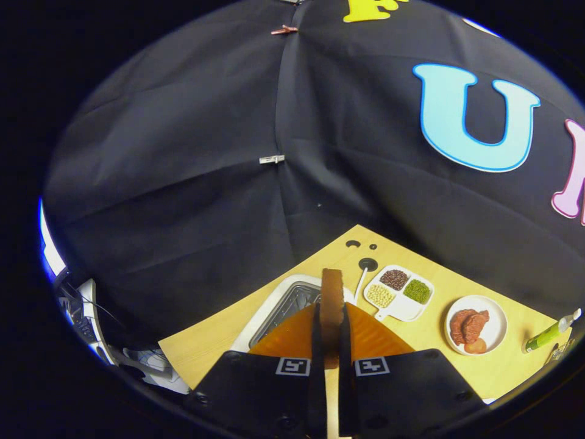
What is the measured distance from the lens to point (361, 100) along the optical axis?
480 millimetres

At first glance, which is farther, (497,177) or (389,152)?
(389,152)

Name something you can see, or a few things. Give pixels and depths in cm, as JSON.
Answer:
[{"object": "bread slice", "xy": [333, 298], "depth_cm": 12.0}, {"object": "table", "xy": [208, 344], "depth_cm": 33.4}]

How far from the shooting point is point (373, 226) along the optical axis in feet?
2.297

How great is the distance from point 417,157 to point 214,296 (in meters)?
0.988

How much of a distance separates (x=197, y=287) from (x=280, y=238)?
1.546ft

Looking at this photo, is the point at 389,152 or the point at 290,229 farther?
the point at 290,229

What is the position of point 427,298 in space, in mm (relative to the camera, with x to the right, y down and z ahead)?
(316, 221, 364)

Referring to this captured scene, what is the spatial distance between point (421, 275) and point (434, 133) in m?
0.444

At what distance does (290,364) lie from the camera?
0.061 metres

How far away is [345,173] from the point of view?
27.06 inches

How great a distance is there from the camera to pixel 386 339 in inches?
3.06

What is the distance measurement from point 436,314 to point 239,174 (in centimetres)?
80.9

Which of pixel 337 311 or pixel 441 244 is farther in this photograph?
pixel 441 244

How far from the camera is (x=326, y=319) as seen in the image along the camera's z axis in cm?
10.6

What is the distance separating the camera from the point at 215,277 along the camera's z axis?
79.5 centimetres

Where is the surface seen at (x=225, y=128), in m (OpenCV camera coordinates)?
(-0.252, -0.361, 0.613)

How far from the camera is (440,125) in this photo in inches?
13.32
